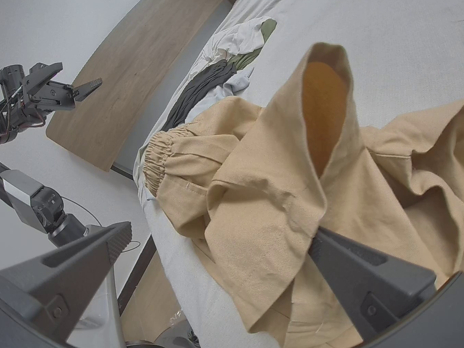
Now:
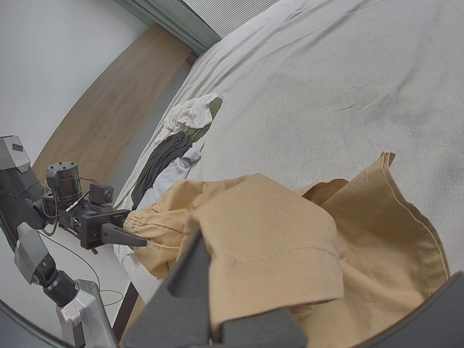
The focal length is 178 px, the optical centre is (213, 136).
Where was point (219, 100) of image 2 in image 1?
[273, 21]
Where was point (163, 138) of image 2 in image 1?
[200, 69]
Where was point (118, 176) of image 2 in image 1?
[148, 117]
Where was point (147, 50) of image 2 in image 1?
out of view
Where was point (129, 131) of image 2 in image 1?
[162, 68]
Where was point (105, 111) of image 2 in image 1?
[137, 47]
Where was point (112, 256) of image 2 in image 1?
[137, 200]
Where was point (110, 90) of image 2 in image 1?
[142, 25]
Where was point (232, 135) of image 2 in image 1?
[295, 53]
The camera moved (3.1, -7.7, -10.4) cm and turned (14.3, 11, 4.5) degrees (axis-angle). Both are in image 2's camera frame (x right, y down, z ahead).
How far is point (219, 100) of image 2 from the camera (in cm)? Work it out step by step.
Match in image 1: (273, 21)
Lens distortion: too large to triangulate
Depth by eye ≈ 60.0 cm
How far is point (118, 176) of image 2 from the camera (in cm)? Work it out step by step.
Match in image 1: (148, 117)
Lens distortion: too large to triangulate
Depth by eye ≈ 95.1 cm
